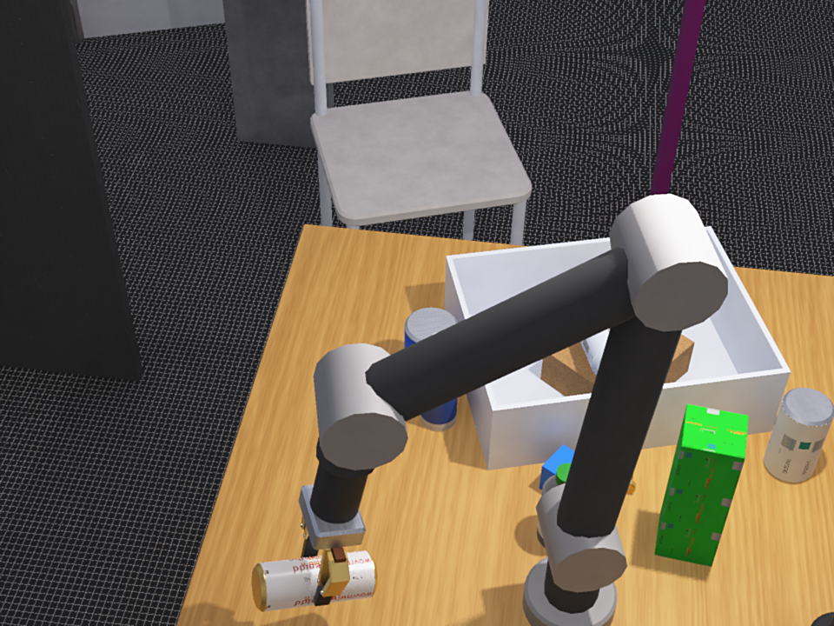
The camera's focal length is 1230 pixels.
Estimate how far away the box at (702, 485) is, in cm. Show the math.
Physical size ≈ 7.6 cm
Edges: (669, 477), (734, 493)
Apparent size = √((734 - 669)² + (493 - 477)²) = 67 px
Distance from the camera = focal length · physical size / apparent size = 1230 · 7.6 / 67 = 139.5 cm
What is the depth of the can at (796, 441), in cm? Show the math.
Physical size ≈ 13.2 cm
Edges: (783, 481), (814, 389)
Apparent size = √((814 - 783)² + (481 - 389)²) = 97 px
Distance from the camera = focal length · physical size / apparent size = 1230 · 13.2 / 97 = 167.4 cm
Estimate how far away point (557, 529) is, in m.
1.36
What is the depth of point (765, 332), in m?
1.66
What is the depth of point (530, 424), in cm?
158.7
